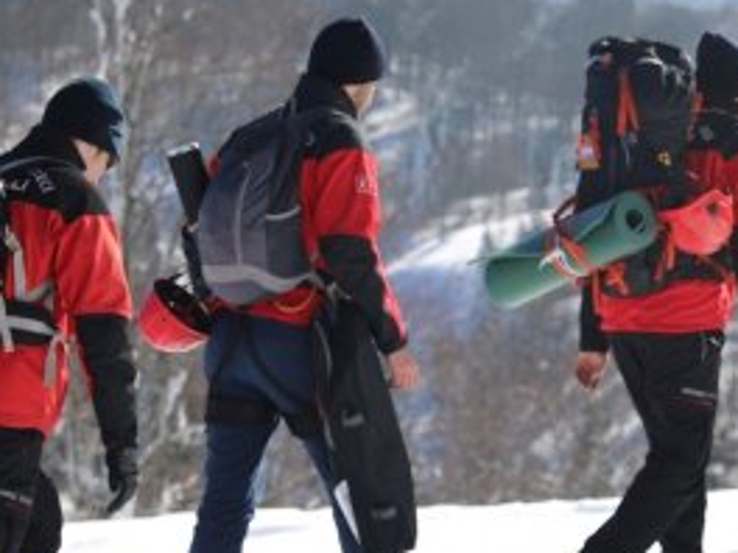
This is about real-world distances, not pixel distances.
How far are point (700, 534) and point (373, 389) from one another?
1482 millimetres

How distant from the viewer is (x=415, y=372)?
428 cm

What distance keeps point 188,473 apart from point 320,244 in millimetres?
16432

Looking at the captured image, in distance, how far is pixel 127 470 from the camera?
3.93 metres

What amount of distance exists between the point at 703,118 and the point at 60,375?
2.22m

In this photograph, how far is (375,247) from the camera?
4.06 metres

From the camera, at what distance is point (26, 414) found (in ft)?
12.4

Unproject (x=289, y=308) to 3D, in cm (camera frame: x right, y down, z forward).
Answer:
(-24, 10, 427)

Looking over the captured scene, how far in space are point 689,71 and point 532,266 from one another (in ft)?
2.67

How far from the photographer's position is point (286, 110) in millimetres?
4284

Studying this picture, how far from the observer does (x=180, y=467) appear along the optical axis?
19.5 metres

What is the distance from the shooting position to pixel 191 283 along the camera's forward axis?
449 centimetres

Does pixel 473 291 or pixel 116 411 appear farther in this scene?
pixel 473 291

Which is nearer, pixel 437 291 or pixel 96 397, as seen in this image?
pixel 96 397

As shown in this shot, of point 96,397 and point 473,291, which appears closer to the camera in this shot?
point 96,397

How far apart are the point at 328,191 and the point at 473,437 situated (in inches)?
1489

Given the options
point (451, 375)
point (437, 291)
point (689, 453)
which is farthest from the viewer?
point (437, 291)

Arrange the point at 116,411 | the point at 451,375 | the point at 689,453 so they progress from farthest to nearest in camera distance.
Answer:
the point at 451,375
the point at 689,453
the point at 116,411

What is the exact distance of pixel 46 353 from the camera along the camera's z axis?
3.87 metres

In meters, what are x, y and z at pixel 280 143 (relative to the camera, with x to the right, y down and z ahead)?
(-0.26, -0.39, 4.18)

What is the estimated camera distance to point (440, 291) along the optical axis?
181 ft

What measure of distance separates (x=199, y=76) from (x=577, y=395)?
30.6 metres

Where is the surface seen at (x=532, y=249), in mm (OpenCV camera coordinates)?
(543, -88, 4697)
